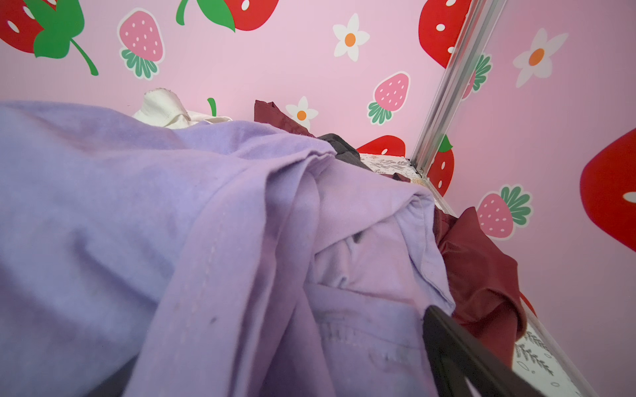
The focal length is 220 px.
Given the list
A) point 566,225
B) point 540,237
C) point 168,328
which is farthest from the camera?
point 540,237

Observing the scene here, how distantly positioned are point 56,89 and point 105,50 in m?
0.128

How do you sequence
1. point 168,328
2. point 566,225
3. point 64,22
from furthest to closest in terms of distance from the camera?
point 64,22
point 566,225
point 168,328

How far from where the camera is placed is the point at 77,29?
0.360 meters

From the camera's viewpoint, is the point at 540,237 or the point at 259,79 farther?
the point at 259,79

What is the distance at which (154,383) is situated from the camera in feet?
0.168

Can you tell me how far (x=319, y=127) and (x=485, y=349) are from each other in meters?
0.435

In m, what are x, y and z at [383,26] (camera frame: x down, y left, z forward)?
(-0.264, -0.117, 0.377)

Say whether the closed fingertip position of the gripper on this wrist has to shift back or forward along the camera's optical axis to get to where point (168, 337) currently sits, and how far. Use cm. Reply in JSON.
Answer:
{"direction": "back", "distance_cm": 3.8}

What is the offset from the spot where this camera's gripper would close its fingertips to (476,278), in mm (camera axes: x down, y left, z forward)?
(20, -147, 105)

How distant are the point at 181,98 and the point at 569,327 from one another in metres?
0.641

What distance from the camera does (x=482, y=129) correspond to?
0.368 meters

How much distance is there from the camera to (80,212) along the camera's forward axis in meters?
0.083

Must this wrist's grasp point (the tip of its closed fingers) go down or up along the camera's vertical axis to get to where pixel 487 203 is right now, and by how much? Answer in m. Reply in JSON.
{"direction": "up", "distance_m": 0.036}

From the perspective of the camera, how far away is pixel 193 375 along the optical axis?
5.3 cm

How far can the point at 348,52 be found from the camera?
394mm

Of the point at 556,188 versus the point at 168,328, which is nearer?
the point at 168,328

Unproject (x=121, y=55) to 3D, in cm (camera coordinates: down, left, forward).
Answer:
(-22.2, 33.0, 38.1)

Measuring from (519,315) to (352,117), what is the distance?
37.7 cm

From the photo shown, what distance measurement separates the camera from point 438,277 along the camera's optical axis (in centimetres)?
19.2

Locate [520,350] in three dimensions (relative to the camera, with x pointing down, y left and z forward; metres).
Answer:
(0.134, -0.187, 0.202)

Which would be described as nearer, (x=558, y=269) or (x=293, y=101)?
(x=558, y=269)

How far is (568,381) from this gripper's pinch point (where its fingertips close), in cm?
25.6

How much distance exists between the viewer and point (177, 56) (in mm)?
386

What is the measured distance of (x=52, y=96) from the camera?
409 millimetres

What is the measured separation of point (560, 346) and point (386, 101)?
409mm

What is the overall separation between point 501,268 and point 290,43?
16.30 inches
